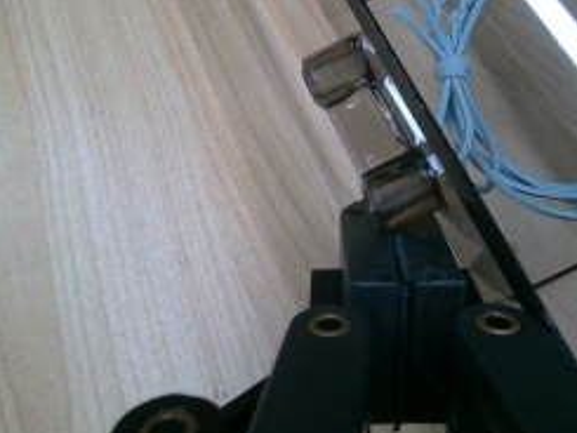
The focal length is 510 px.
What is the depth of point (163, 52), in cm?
14.3
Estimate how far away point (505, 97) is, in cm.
13.7
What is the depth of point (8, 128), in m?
0.136
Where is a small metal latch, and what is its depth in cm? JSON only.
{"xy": [349, 83], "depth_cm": 7.7}
